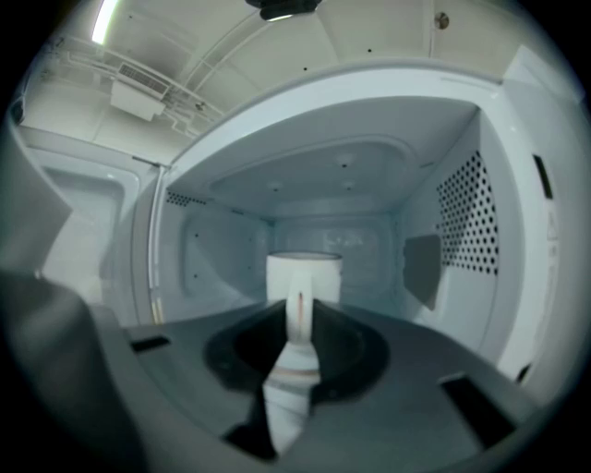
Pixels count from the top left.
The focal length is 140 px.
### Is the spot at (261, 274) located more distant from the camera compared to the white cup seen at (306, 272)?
Yes

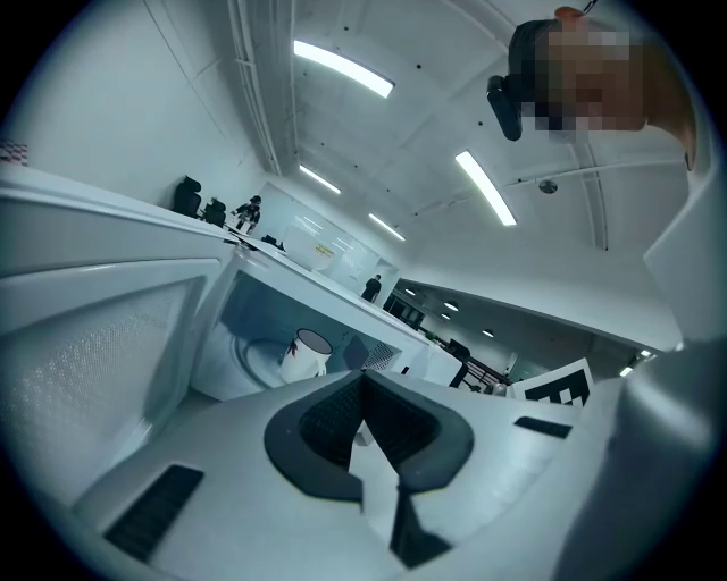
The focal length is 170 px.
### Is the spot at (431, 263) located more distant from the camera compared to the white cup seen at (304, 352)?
Yes

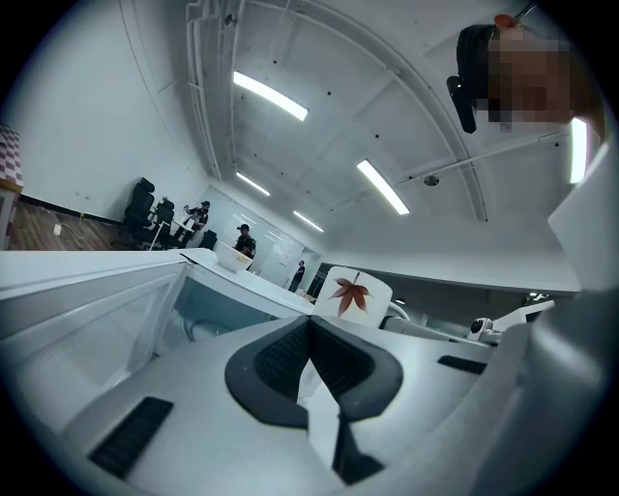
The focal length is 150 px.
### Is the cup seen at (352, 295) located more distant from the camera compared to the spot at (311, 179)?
No

